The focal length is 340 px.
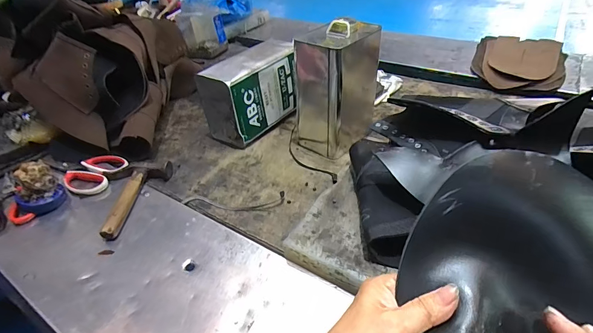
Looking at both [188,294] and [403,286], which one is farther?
[188,294]

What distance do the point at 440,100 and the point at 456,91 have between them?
40.3cm

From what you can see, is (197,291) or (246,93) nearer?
(197,291)

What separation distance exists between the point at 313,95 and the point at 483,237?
0.501 m

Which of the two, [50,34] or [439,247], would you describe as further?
[50,34]

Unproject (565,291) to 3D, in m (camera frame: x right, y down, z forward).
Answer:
(0.179, 0.084, 0.227)

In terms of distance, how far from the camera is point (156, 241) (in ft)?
1.772

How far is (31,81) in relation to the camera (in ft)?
2.171

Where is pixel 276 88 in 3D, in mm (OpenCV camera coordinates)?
(-45, -171, 749)

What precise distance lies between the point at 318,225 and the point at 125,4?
1300mm

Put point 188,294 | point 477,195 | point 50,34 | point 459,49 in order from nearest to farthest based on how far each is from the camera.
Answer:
point 477,195, point 188,294, point 50,34, point 459,49

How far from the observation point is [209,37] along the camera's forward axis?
3.768 ft

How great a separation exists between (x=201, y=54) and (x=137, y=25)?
338 millimetres

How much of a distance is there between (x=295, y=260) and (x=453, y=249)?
272mm

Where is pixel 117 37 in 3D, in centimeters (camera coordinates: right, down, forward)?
(-37.5, -27.1, 71.2)

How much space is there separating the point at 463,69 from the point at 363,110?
0.442 meters

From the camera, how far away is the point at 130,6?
1331 millimetres

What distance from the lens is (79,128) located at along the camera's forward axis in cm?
71.0

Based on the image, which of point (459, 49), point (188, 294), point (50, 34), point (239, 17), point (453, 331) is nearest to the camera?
point (453, 331)

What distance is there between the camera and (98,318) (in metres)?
0.447

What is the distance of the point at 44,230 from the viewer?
1.974 feet

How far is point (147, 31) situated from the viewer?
792mm

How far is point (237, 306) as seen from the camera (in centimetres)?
44.9
